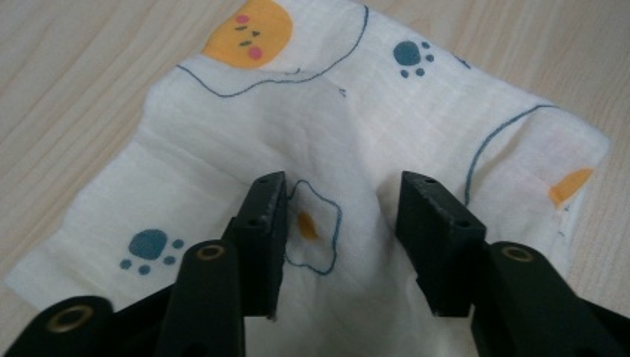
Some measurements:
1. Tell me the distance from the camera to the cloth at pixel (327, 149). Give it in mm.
~98 millimetres
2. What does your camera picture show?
It shows my open black gripper over a wrinkled white cloth with a cartoon-style print, lying on a pale wood-grain surface.
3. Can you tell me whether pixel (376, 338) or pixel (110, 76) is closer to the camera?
pixel (376, 338)
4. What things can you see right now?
I can see a white printed cloth, a light wood-grain surface and my black gripper fingers.
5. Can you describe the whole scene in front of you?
A thin white cloth printed with blue paw prints, blue curved lines and orange shapes lies rumpled on a light wood-grain surface. My two black gripper fingers reach in from the bottom of the view, open over the cloth.
